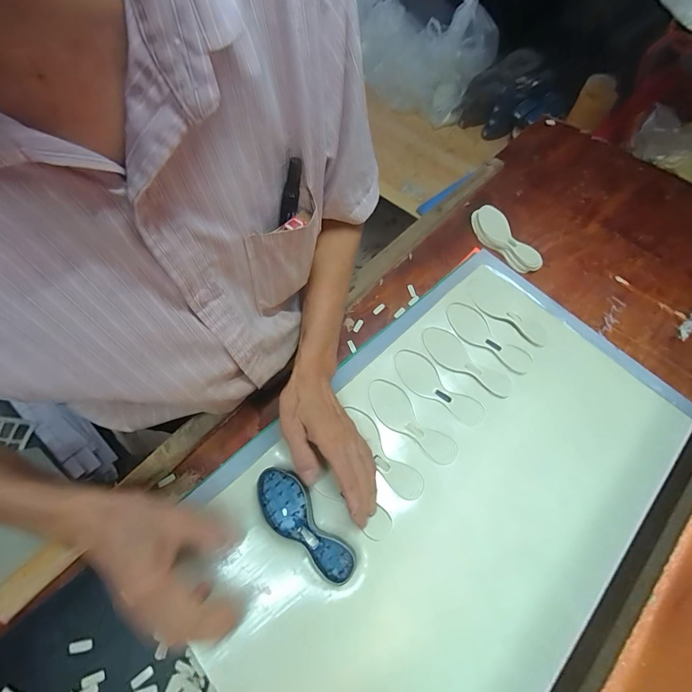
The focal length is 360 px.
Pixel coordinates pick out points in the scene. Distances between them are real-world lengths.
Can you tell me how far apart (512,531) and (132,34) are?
19.79 inches

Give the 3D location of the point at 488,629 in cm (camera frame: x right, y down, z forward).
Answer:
(14.3, 28.3, 35.8)

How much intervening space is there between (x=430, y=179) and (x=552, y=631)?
102.7cm

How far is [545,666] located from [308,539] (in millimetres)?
254

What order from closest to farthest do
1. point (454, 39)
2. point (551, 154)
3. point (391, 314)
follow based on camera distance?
point (391, 314), point (551, 154), point (454, 39)

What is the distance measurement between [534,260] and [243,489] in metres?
0.55

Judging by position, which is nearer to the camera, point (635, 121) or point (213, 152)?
point (213, 152)

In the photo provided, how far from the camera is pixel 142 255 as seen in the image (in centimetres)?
22.2

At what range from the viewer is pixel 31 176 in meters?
0.17

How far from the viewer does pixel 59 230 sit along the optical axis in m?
0.19

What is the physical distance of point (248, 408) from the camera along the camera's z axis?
0.50m

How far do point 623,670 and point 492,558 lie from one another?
0.407 ft

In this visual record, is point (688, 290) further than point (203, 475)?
Yes

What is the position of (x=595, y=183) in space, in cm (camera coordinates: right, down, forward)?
(48.6, -31.7, 69.9)

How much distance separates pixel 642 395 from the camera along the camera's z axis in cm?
45.6

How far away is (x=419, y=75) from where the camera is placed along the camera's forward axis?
1.09 meters

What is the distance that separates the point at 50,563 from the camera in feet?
1.33

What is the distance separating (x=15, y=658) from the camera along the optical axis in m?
0.39

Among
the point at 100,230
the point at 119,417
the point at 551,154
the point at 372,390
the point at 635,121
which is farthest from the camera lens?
the point at 635,121

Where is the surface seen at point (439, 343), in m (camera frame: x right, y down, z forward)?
(0.128, -0.003, 0.494)

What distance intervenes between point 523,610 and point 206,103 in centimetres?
49.9

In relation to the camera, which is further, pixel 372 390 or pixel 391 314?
pixel 391 314

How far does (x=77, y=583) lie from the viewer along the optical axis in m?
0.42
